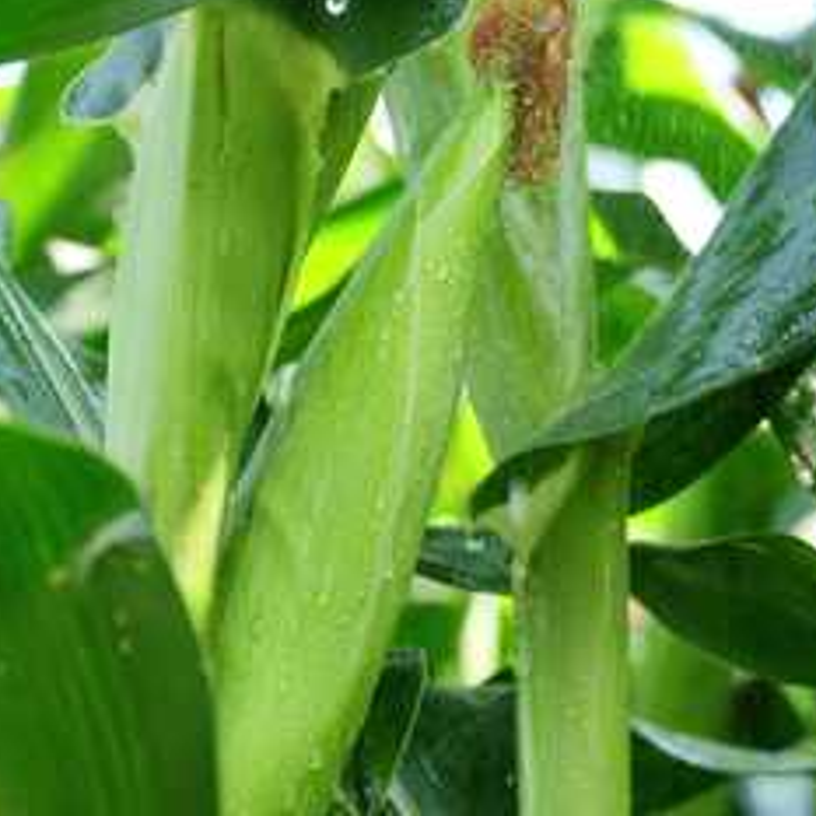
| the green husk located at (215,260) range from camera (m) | 1.090 |
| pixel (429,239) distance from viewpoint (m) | 1.086 |
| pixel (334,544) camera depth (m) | 1.061 |
